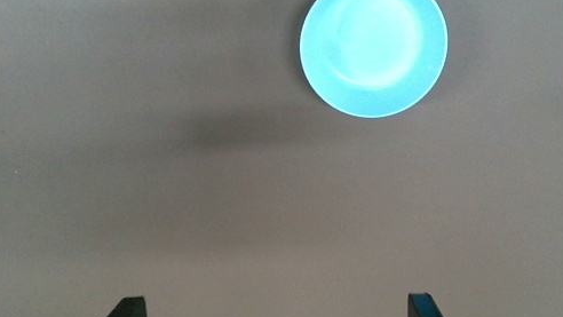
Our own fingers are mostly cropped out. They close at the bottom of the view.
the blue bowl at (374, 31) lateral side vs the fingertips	right
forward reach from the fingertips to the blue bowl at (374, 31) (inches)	9.9
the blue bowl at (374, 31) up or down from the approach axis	up
